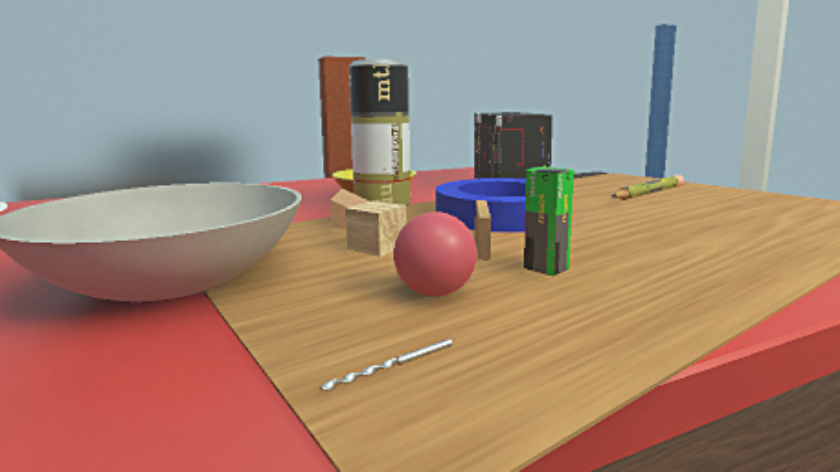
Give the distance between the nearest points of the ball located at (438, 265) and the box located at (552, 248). About 4 cm
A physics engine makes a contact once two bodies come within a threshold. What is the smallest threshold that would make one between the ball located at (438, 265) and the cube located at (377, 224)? About 5 cm
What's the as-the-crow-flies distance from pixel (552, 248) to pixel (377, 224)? About 11 cm
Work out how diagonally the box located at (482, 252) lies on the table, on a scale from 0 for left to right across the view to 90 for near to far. About 86 degrees
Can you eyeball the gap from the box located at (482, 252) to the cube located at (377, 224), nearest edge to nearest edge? About 5 cm
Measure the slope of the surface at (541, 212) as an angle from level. About 90 degrees
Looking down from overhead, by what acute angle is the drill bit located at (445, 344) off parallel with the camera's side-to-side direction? About 35 degrees
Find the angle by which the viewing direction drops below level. About 15 degrees
